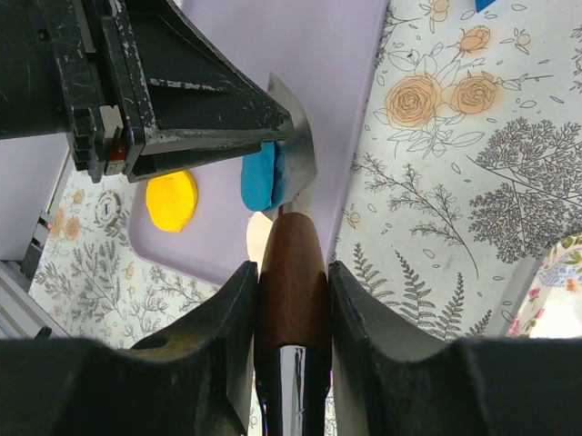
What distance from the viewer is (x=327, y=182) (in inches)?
11.98

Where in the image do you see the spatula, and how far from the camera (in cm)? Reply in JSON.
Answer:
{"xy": [292, 245], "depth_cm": 14.6}

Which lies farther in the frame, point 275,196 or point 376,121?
point 376,121

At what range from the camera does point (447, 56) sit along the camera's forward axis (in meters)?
0.272

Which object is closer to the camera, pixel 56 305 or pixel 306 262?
pixel 306 262

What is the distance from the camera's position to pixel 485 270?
24.2 centimetres

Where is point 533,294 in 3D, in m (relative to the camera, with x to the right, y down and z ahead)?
(0.135, 0.043, 0.214)

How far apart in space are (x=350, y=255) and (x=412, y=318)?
0.061 meters

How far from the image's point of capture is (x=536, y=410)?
30 millimetres

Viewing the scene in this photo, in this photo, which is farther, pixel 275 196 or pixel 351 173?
pixel 351 173

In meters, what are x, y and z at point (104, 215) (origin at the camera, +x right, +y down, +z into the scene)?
(-0.206, -0.002, 0.434)

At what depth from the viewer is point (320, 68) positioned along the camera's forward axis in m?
0.319

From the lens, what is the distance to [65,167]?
526 mm

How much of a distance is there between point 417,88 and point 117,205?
324mm

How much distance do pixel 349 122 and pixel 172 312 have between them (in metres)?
0.234

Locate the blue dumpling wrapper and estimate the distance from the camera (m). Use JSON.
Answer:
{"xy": [259, 177], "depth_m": 0.251}

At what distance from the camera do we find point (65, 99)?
146mm

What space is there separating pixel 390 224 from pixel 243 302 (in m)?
0.193

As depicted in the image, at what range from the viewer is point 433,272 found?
0.257 meters
